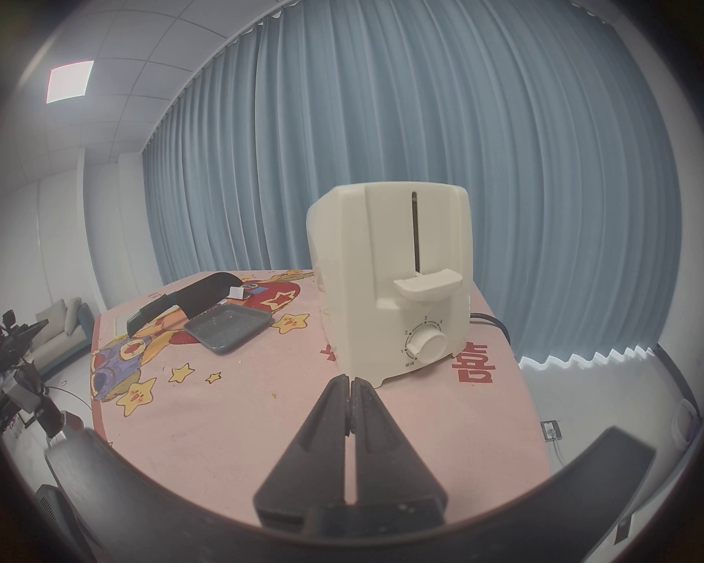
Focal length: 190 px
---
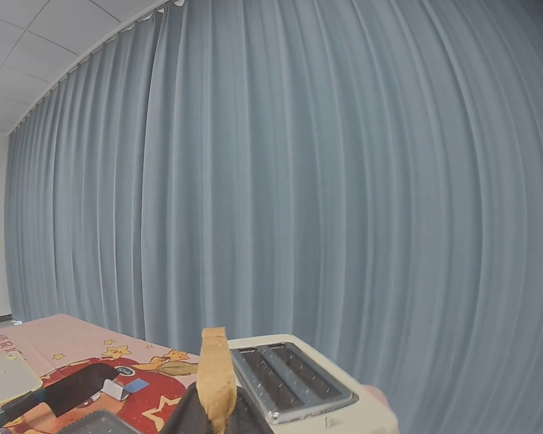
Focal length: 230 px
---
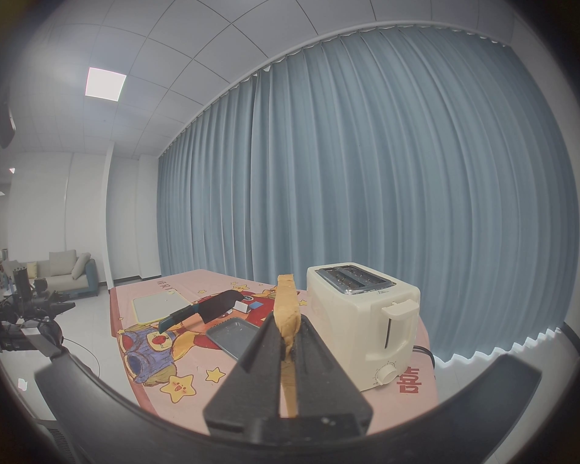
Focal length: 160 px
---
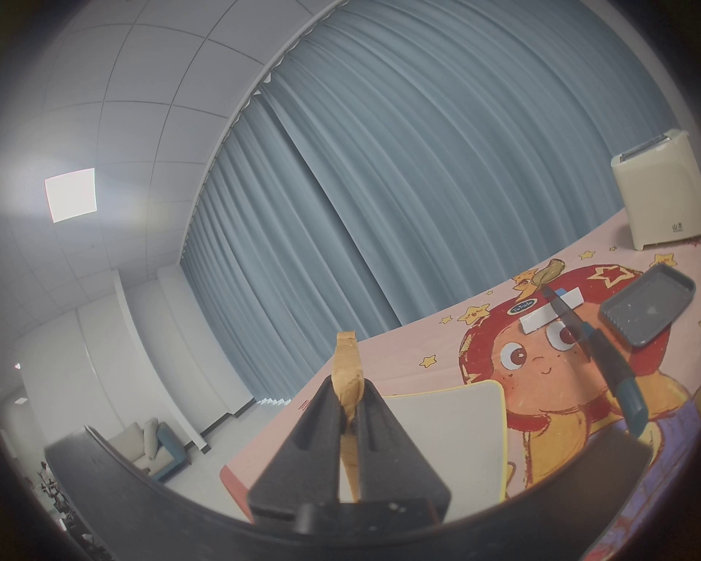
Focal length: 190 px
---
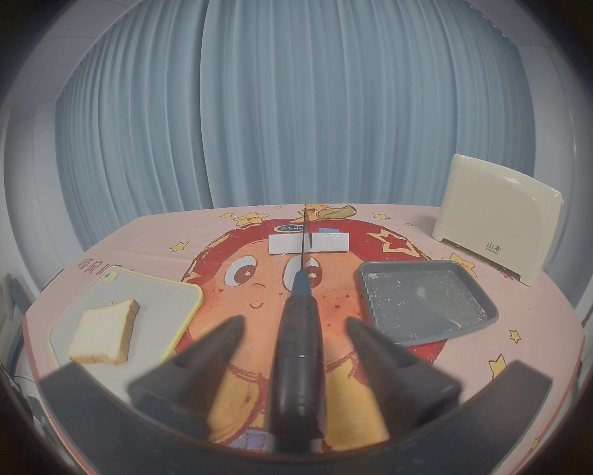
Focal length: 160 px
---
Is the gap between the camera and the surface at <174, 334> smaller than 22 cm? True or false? true
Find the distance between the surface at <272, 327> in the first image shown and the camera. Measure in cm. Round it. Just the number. 27
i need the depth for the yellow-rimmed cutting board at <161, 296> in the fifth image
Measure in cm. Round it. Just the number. 15
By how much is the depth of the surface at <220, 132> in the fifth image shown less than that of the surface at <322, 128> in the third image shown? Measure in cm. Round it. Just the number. 28
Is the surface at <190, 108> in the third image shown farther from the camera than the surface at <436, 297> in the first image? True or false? true
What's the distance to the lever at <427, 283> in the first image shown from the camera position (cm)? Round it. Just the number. 12
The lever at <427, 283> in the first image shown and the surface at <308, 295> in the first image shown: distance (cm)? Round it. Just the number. 30
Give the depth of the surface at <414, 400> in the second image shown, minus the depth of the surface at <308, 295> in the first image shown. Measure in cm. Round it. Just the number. 40
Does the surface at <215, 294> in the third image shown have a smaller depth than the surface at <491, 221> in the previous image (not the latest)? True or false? true
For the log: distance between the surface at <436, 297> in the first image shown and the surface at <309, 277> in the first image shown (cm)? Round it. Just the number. 43
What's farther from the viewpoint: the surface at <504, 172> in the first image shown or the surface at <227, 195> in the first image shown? surface at <227, 195> in the first image shown
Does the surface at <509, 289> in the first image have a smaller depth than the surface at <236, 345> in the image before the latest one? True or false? true
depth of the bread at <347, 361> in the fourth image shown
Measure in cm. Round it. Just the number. 9
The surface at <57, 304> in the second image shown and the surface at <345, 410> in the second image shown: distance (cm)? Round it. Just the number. 242
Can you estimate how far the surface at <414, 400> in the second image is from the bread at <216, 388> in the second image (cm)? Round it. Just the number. 124
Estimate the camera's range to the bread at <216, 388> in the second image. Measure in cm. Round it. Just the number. 6
